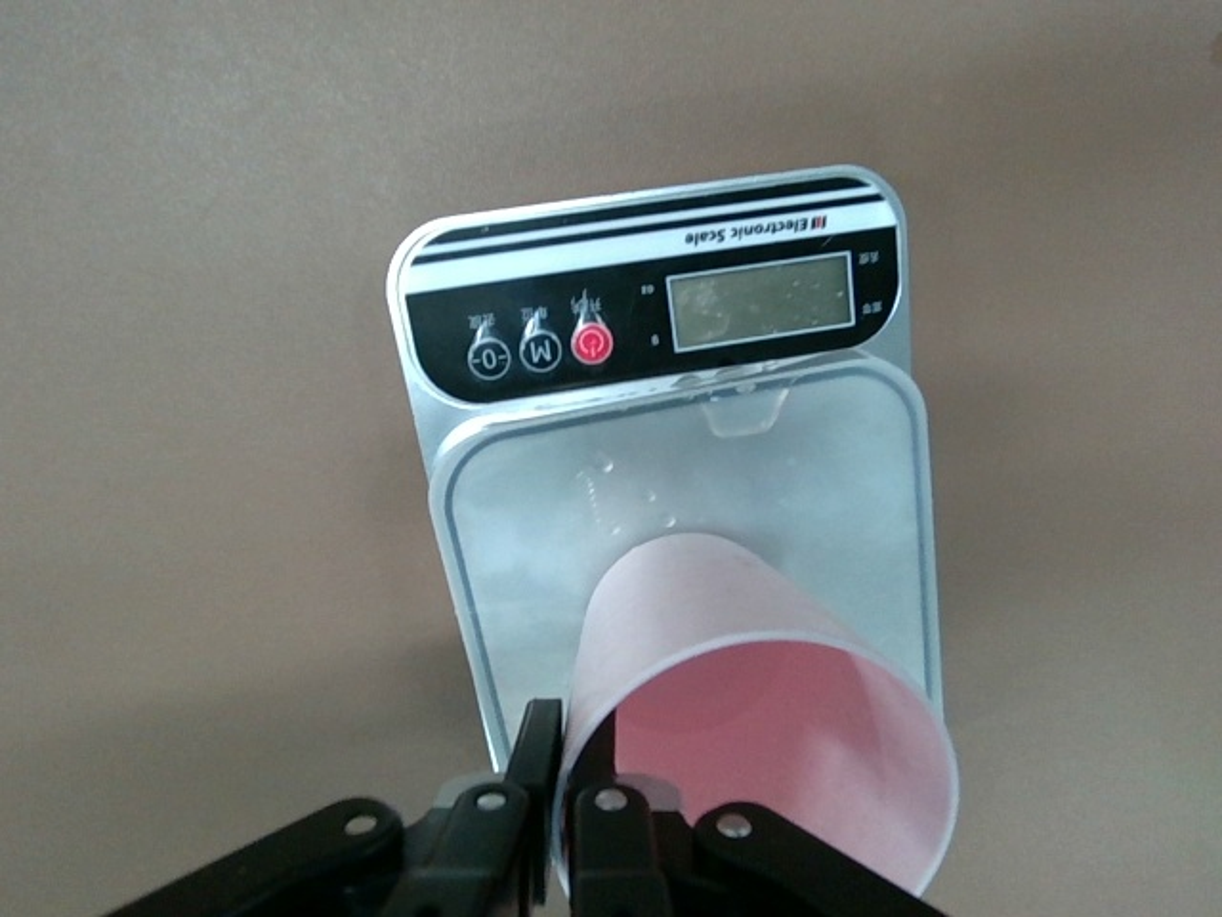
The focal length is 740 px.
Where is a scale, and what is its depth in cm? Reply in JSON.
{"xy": [642, 367], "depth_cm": 20.9}
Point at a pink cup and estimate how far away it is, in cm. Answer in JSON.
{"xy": [745, 698], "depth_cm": 21.2}
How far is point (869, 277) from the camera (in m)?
0.212
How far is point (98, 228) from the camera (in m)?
0.205
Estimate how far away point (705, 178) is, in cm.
22.2
